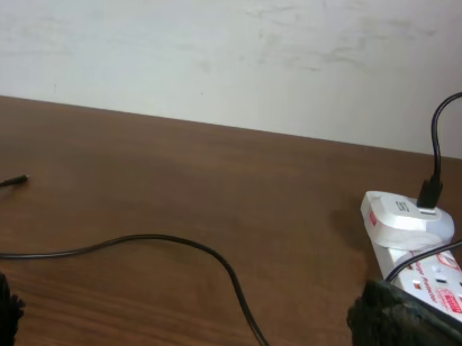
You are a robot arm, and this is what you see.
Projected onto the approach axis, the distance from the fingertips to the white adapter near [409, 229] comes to 20.0 centimeters.
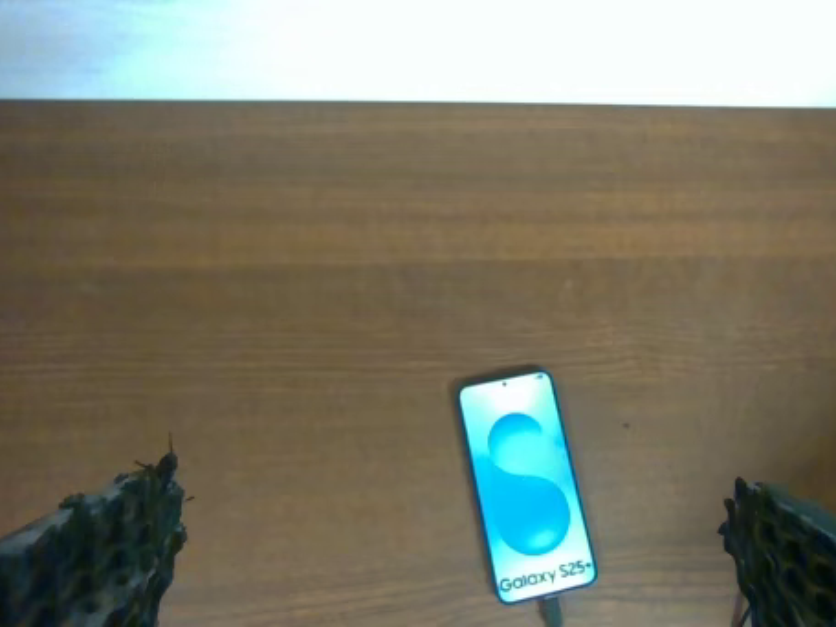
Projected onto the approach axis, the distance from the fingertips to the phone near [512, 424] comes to 29.6 centimeters.
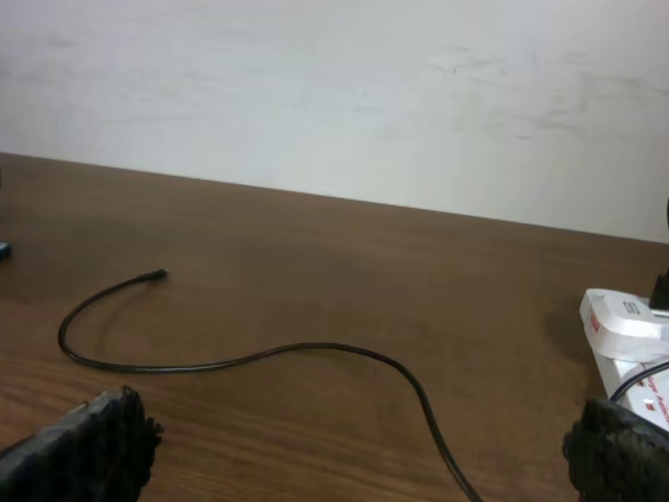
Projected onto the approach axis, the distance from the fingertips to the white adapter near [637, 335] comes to 20.1 centimeters.
